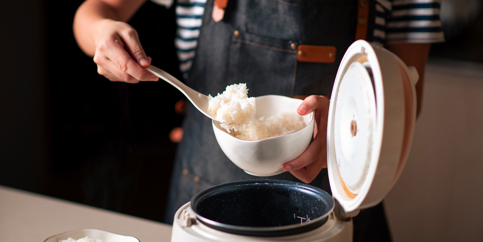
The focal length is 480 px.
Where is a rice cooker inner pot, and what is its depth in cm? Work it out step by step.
Position in the image: (262, 207)
Endpoints: (191, 207), (333, 207)
Apparent span = 333 - 191 = 142 px
Actual span ≈ 19.2 cm
Distance from the camera = focal length * actual span / apparent span = 480 * 19.2 / 142 = 64.9 cm
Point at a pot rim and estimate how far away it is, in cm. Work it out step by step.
Position in the image: (261, 230)
Endpoints: (191, 206), (334, 205)
Apparent span = sqrt((334 - 191)^2 + (206 - 205)^2) = 143 px
Actual span ≈ 16.6 cm
Distance from the camera = focal length * actual span / apparent span = 480 * 16.6 / 143 = 55.7 cm
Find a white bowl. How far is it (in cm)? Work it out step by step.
Position in the image: (267, 147)
Endpoints: (230, 159), (312, 115)
Apparent span = sqrt((312 - 230)^2 + (159 - 115)^2) = 93 px
Actual span ≈ 12.9 cm
Distance from the camera = focal length * actual span / apparent span = 480 * 12.9 / 93 = 66.6 cm
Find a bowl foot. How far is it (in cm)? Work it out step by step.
Position in the image: (265, 175)
Endpoints: (245, 172), (283, 172)
Apparent span = 283 - 245 = 38 px
Actual span ≈ 5.5 cm
Distance from the camera = focal length * actual span / apparent span = 480 * 5.5 / 38 = 69.5 cm
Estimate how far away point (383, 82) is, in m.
0.469
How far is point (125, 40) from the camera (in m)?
0.764
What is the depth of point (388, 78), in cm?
47.3
